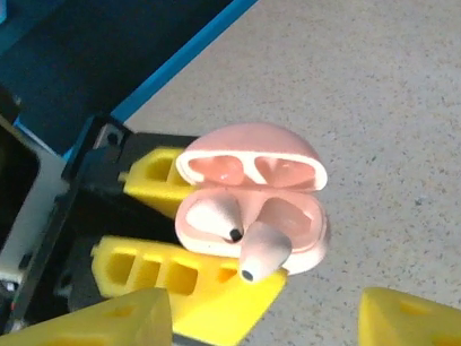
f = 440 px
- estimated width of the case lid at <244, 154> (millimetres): 20
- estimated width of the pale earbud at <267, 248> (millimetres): 13
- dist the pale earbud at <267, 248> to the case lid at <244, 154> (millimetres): 28
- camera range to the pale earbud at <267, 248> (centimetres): 12.3
